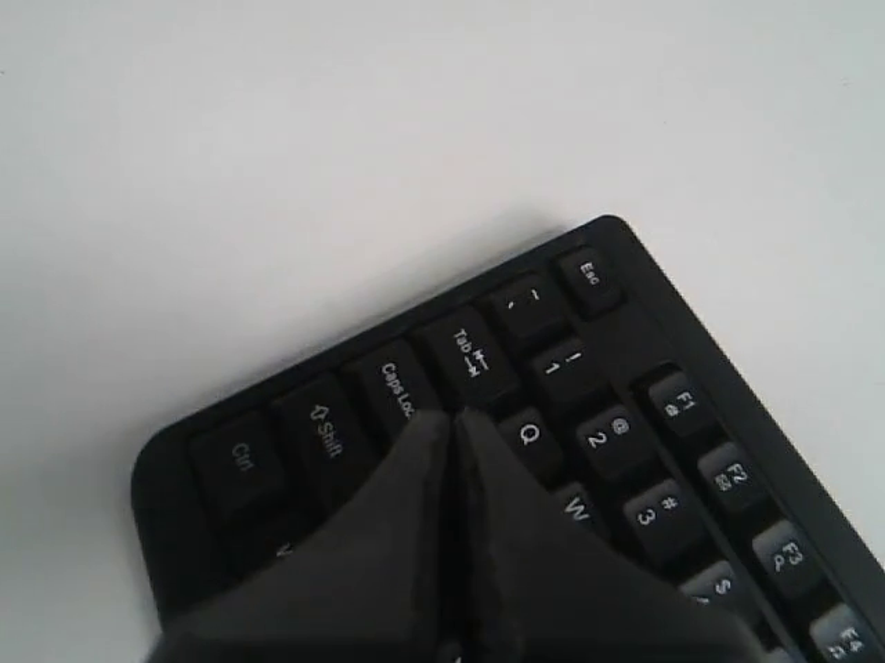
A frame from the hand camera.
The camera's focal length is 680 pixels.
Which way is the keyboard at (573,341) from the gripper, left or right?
right

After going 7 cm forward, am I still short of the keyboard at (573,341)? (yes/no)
No.

